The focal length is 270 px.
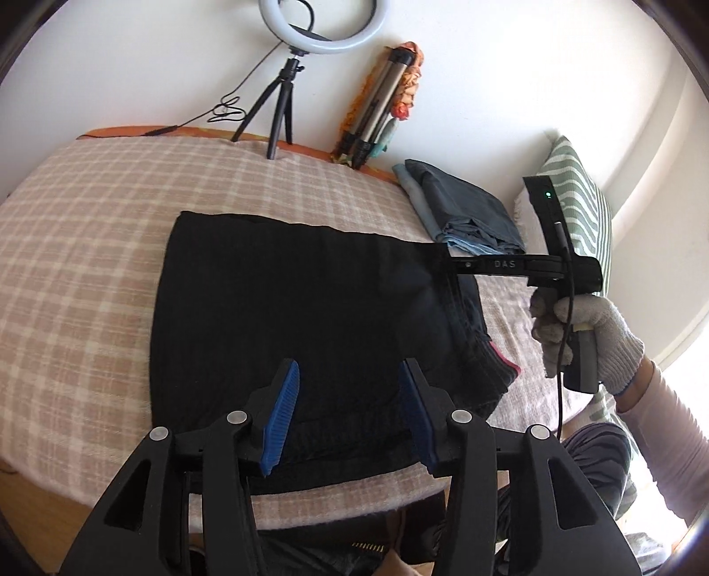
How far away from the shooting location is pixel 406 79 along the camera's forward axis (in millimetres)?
411

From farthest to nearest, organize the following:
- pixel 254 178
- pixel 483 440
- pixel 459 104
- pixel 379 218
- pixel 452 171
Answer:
pixel 452 171, pixel 459 104, pixel 379 218, pixel 254 178, pixel 483 440

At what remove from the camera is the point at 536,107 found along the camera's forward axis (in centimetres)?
51.0

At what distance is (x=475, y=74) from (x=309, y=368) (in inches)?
28.38

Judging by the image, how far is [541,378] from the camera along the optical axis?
13.61 inches

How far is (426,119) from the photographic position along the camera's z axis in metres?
0.546

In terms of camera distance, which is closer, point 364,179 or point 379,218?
point 379,218

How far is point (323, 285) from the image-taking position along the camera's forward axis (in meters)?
0.253

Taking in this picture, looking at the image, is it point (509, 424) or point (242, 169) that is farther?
point (242, 169)

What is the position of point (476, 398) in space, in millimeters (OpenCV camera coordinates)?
(132, 109, 247)

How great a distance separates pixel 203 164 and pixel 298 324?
315mm

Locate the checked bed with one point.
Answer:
(80, 248)

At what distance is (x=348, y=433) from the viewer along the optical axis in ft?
0.555

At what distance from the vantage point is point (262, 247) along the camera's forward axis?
240mm

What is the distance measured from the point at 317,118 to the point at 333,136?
2.35 inches

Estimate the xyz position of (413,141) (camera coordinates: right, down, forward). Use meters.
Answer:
(0.159, -0.378, 0.590)

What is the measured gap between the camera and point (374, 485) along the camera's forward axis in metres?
0.166

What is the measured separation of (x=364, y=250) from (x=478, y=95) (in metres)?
0.580
